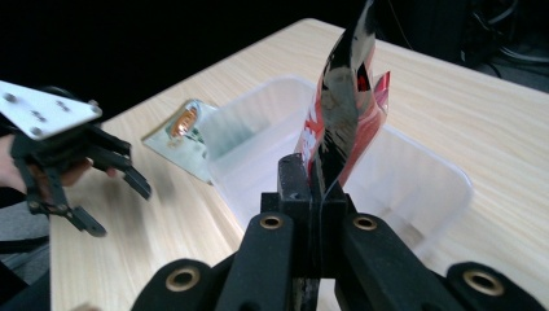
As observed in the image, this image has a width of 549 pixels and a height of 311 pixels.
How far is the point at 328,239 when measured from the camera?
76 millimetres

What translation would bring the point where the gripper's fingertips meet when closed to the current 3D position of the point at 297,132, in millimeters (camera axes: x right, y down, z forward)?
(18, -33, 215)

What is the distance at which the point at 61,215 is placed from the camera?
0.279 meters

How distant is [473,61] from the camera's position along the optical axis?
4.409 feet

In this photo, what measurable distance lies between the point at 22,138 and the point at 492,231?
1.500 ft

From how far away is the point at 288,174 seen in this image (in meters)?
0.091

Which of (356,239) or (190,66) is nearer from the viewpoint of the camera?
(356,239)

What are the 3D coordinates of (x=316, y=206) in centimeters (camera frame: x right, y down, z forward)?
(1.2, 1.4, 7.7)

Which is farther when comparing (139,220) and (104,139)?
(139,220)

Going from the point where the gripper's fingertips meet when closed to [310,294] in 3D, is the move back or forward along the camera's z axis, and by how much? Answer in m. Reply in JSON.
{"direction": "back", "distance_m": 0.030}

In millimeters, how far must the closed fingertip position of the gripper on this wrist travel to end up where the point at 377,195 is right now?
211

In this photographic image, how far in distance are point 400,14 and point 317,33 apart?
0.953m

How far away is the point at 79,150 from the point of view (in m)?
0.310

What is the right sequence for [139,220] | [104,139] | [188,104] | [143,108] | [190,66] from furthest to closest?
[190,66] > [143,108] > [188,104] > [139,220] > [104,139]

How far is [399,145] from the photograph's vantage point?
0.237 metres

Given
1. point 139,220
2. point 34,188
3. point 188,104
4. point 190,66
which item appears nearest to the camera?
point 34,188

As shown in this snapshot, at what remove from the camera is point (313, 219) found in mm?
77

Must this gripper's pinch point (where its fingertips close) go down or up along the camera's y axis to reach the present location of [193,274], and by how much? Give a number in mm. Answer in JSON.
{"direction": "down", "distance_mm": 18}

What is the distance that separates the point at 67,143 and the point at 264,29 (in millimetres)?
718

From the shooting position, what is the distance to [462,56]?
1.301m

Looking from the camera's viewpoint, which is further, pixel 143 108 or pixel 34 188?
pixel 143 108

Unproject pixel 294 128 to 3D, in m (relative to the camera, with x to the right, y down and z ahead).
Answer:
(0.024, -0.031, 0.328)

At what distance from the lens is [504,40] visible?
1395mm

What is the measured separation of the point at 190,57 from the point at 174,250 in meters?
0.629

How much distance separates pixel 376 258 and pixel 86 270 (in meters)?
0.366

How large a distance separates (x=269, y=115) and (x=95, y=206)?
0.885 ft

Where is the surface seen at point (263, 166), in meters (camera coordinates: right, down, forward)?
(-0.011, 0.011, 0.288)
